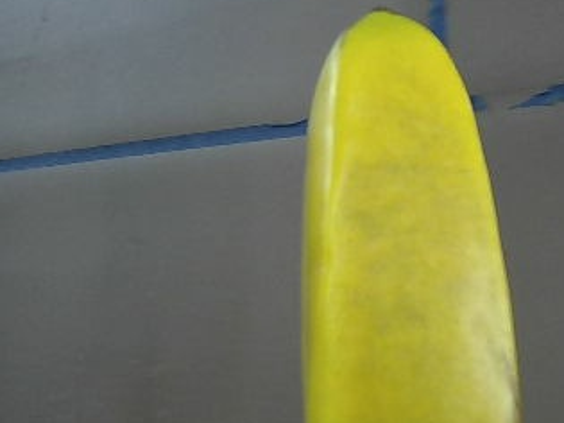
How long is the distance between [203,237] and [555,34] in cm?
24.0

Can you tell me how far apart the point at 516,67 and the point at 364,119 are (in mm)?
307

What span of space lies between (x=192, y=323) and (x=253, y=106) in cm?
13.7

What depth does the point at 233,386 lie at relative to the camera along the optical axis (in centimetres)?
48.6

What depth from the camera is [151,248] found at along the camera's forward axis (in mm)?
538

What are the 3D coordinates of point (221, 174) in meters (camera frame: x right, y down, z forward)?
(-0.037, -0.023, 0.514)

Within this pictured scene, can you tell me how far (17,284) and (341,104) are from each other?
515 mm

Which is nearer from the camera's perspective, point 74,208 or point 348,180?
point 348,180

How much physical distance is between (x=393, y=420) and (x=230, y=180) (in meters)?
0.40

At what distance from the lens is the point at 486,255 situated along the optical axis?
12.6cm

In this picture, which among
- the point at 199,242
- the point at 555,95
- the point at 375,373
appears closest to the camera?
the point at 375,373

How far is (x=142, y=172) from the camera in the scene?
0.55 m

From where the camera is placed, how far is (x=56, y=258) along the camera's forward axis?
587 millimetres

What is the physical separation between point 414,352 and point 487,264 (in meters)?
0.02

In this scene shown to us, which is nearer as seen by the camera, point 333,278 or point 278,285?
point 333,278

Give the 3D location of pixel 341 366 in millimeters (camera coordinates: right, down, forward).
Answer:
(9, 22, 120)

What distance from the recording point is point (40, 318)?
0.59 m

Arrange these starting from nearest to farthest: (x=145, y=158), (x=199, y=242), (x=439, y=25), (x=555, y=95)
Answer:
(x=555, y=95)
(x=439, y=25)
(x=199, y=242)
(x=145, y=158)

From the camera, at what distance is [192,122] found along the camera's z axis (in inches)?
21.03

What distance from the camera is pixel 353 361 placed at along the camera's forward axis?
11.9 centimetres

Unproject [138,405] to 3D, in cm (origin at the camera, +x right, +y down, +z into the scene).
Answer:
(-8.8, 12.1, 52.5)

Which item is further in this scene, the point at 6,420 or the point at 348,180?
the point at 6,420

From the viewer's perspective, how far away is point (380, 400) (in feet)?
0.38
